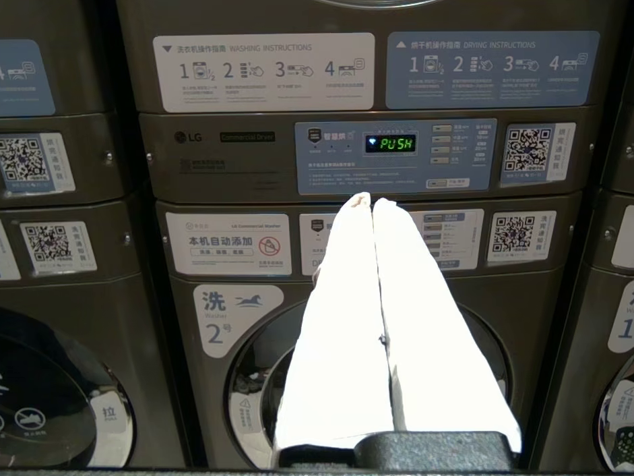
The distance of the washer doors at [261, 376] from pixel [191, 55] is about 0.544 metres.
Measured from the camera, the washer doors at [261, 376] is 0.809 metres away.
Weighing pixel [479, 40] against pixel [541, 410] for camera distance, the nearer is pixel [479, 40].
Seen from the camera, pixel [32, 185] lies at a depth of 0.660 metres.
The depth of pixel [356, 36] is 0.559 metres.
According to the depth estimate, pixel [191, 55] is 0.576 metres from the camera.
